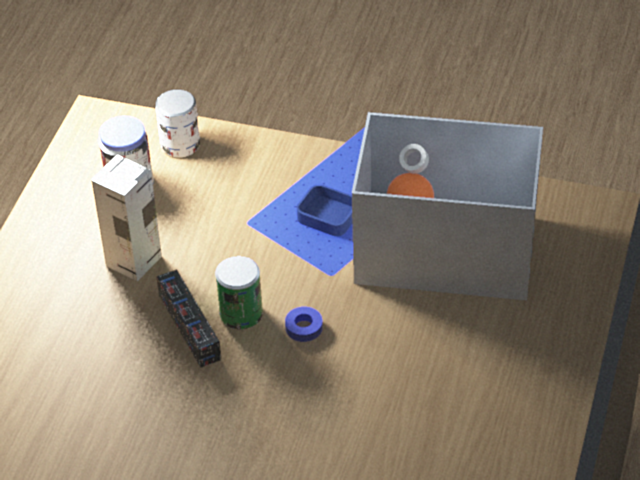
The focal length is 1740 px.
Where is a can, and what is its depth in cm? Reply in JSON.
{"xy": [178, 123], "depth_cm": 319.0}
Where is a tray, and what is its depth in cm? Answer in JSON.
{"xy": [325, 210], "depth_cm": 314.3}
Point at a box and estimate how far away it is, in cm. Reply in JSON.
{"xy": [189, 318], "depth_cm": 290.8}
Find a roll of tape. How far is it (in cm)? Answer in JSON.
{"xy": [407, 152], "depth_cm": 298.6}
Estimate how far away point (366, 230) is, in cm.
291.9
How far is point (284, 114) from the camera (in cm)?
436.1
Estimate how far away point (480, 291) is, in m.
2.983
